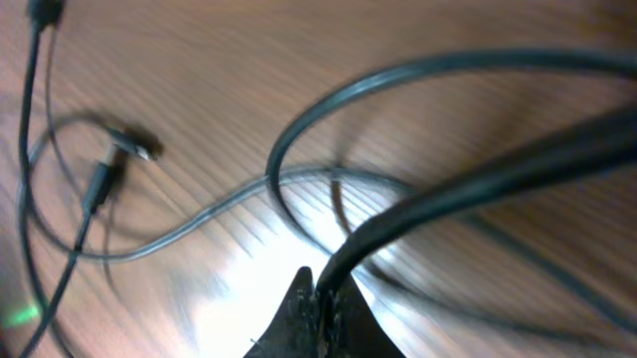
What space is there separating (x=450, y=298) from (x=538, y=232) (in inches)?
1.66

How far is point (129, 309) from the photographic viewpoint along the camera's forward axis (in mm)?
198

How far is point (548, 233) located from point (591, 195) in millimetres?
19

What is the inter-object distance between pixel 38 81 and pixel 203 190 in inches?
6.03

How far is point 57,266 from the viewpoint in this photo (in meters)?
0.221

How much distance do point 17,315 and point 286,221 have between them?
0.796ft

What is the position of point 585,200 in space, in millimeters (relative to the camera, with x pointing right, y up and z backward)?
(95, -8, -113)

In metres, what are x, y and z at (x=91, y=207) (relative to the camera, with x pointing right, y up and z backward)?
(-0.135, -0.018, -0.192)

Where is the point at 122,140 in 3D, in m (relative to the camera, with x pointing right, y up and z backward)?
(-0.110, 0.021, -0.184)

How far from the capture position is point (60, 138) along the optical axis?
0.211 meters

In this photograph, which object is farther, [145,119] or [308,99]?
[145,119]

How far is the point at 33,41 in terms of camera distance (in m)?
0.213

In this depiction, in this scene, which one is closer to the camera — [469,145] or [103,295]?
[469,145]

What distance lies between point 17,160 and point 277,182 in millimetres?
210

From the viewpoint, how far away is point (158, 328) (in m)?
0.190

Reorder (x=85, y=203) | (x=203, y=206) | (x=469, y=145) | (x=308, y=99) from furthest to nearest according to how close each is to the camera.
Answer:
(x=85, y=203), (x=203, y=206), (x=308, y=99), (x=469, y=145)

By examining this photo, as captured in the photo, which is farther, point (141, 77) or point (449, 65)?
point (141, 77)

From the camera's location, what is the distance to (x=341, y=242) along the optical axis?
146 mm

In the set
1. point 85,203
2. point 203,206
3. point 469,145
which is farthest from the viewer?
point 85,203

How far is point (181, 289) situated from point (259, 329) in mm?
52

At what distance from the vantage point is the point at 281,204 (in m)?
0.155

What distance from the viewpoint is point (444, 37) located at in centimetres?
12.6

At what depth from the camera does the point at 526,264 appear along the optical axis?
121 millimetres
